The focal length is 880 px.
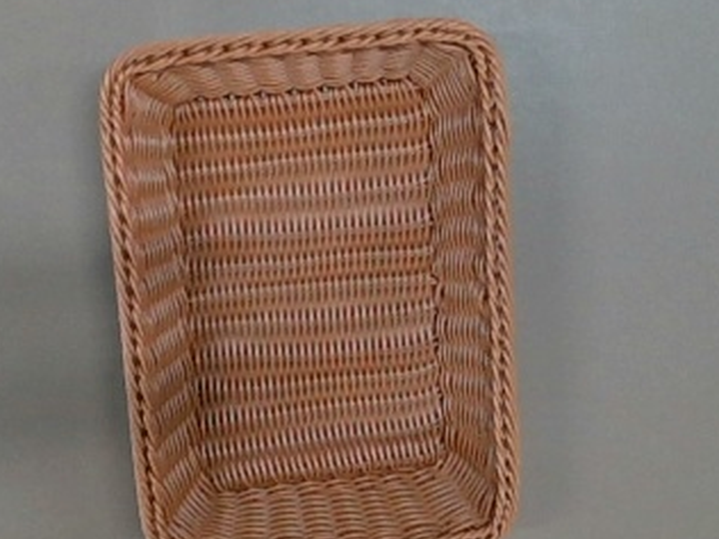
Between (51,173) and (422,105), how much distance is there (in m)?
0.25

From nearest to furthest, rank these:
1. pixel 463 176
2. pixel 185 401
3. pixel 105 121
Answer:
pixel 105 121, pixel 463 176, pixel 185 401

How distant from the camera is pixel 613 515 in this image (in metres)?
0.64

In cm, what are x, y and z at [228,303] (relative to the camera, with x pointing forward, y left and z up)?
(59.9, 9.0, -2.3)

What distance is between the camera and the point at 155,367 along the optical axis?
1.847 ft

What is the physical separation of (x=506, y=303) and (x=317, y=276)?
130 millimetres

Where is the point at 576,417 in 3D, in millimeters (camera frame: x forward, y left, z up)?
(631, -150, -103)

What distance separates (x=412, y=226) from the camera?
59.7cm

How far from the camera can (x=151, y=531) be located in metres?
0.57

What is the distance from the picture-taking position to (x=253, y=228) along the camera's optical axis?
0.59 meters

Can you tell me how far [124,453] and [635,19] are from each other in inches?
17.93

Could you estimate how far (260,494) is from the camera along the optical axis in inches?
24.51

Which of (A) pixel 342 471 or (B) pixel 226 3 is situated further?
(A) pixel 342 471

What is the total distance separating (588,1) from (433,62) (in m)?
0.12

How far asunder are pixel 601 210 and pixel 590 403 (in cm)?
13.5

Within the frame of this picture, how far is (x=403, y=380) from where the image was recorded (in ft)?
2.02

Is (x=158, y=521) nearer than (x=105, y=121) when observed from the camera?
No

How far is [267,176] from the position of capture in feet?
1.92

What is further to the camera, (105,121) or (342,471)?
(342,471)

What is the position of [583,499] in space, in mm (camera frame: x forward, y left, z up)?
(641, -157, -163)

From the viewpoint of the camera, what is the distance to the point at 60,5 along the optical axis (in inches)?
22.16

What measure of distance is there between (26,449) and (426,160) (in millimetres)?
345

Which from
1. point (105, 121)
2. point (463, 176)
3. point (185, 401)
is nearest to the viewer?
point (105, 121)
